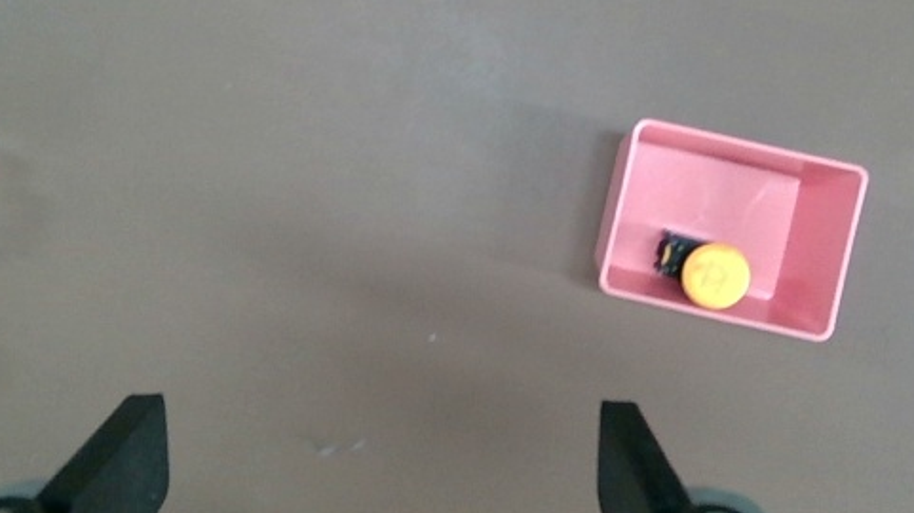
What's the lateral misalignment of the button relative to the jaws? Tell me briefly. The lateral shift required before the jaws line up with the button is 6.8in right.
